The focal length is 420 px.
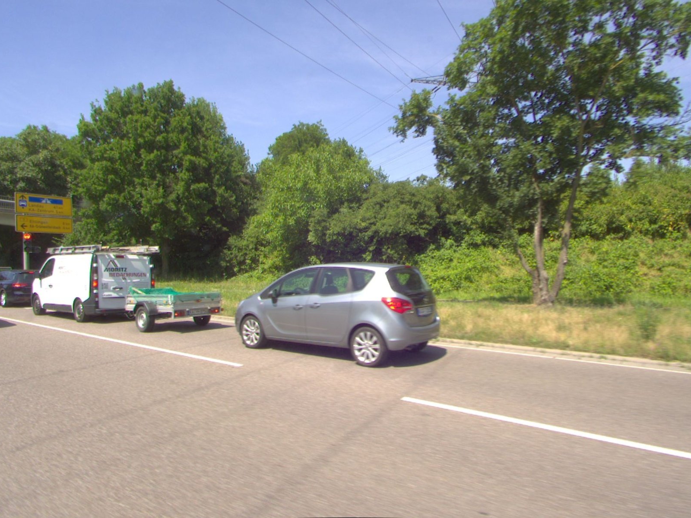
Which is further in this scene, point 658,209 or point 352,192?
point 352,192

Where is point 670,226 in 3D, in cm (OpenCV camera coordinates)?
(1355, -128, 1759)

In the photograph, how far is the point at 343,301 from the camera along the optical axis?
22.5 feet

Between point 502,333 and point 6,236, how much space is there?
46.6 m

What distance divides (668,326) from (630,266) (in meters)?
9.15

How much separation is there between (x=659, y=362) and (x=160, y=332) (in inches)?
396

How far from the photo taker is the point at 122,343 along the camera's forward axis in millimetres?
8543

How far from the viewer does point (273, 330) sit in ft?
25.4

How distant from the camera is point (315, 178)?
23796 millimetres

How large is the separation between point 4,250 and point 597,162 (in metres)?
55.3

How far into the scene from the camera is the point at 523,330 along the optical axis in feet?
28.7

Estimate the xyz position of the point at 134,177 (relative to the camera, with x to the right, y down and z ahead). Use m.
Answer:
(-14.25, -5.29, 28.86)

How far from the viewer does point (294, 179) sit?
2347 centimetres

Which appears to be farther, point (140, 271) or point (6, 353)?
point (140, 271)

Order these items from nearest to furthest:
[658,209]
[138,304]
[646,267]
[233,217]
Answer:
[138,304] < [646,267] < [658,209] < [233,217]

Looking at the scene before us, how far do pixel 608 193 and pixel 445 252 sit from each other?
11.3m

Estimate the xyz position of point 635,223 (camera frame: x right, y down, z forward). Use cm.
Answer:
(1254, -146, 1829)

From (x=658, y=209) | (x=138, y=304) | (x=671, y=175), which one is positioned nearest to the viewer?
(x=138, y=304)

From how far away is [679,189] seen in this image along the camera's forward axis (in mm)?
18368

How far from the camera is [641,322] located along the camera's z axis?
8.34 m

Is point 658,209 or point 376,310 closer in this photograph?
point 376,310

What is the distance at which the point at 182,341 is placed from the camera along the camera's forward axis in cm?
891

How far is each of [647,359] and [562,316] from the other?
208 centimetres
